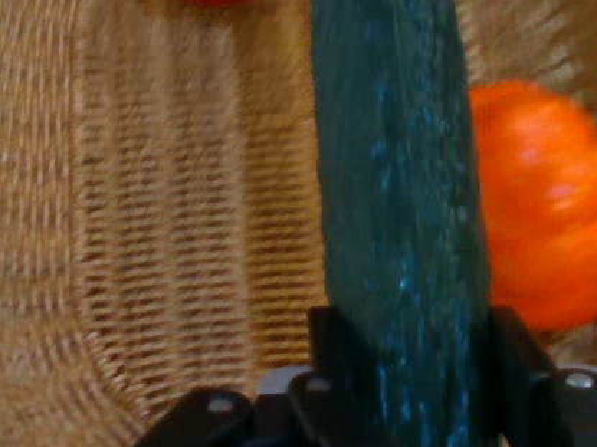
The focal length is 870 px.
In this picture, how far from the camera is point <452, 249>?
162 mm
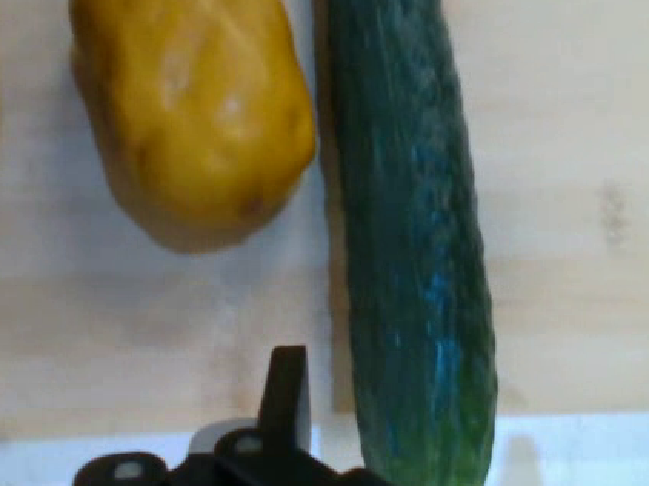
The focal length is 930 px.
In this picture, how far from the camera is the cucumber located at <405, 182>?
241 mm
